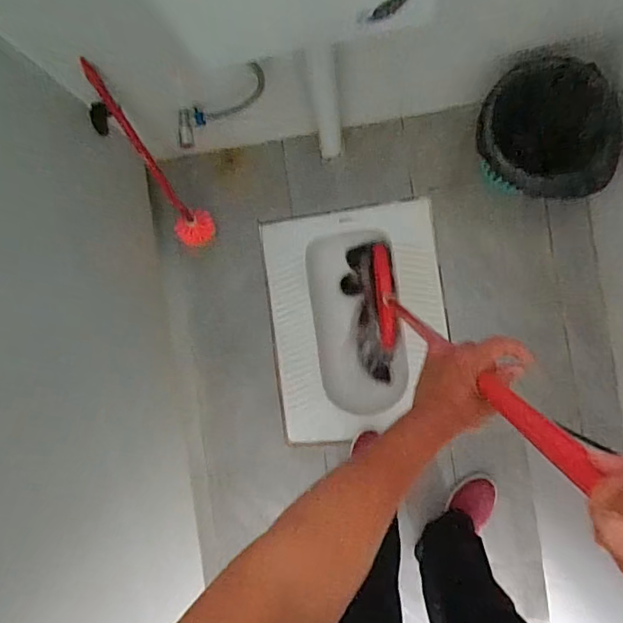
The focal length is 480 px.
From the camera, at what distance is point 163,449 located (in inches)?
45.07

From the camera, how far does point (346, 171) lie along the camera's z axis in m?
1.260

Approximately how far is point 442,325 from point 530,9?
2.281ft

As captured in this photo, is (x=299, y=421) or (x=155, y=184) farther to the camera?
(x=299, y=421)

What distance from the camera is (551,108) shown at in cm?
102.1

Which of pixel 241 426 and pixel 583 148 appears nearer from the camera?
pixel 583 148

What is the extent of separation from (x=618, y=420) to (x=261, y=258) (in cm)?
97.7

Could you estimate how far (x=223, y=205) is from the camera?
1.246 m

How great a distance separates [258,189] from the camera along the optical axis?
1257mm

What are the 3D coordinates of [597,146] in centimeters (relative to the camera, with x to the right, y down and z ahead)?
(59.1, -34.1, 99.5)

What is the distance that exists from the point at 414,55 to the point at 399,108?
11.8 centimetres

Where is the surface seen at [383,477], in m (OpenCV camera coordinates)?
(0.059, 0.136, 0.393)

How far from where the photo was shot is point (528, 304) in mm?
1209

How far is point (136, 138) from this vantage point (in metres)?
1.006

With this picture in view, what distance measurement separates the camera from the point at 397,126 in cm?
119.0

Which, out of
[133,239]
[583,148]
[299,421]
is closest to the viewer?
[583,148]

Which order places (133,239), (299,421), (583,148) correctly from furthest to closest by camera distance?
(299,421), (133,239), (583,148)

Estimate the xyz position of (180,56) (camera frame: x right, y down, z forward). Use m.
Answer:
(-0.271, -0.529, 0.999)

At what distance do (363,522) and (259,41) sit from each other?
1.038 meters

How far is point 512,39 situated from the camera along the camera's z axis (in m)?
0.996

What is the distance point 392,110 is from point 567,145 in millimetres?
402

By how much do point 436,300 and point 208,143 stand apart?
683 mm

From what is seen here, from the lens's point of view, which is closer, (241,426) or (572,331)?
(572,331)
